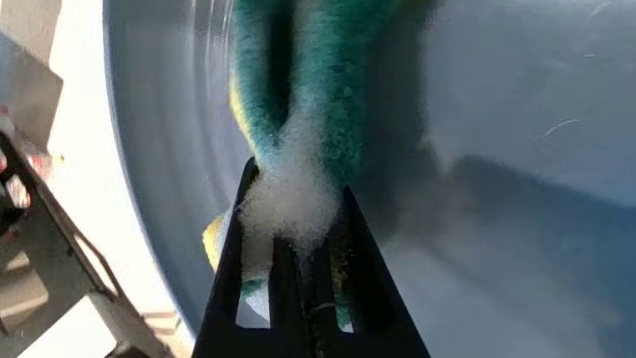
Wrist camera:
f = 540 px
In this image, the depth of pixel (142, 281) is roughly 0.45 metres.
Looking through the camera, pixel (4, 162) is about 0.50 metres away.
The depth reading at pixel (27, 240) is 0.48 metres.
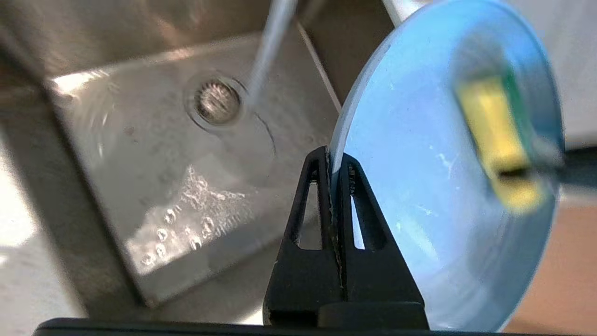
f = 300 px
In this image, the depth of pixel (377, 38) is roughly 0.48 metres.
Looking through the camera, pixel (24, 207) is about 0.25 metres away.
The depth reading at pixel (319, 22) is 0.56 metres.
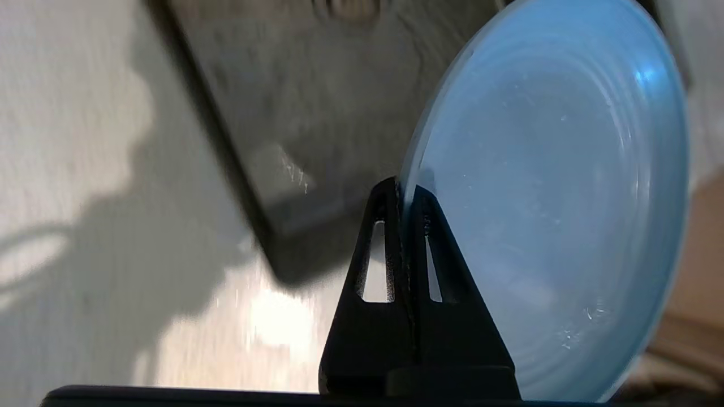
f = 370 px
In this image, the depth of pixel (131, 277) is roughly 0.25 metres.
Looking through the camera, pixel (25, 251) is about 0.23 metres away.
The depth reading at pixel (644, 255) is 0.21 metres.
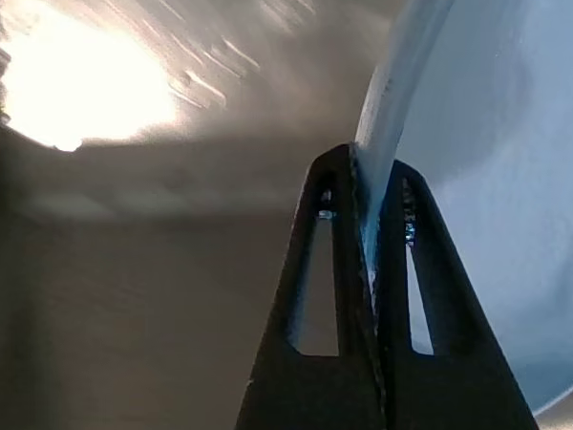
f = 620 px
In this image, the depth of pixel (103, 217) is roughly 0.38 metres.
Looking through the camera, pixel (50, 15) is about 0.34 metres away.
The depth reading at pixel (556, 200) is 0.17 metres.
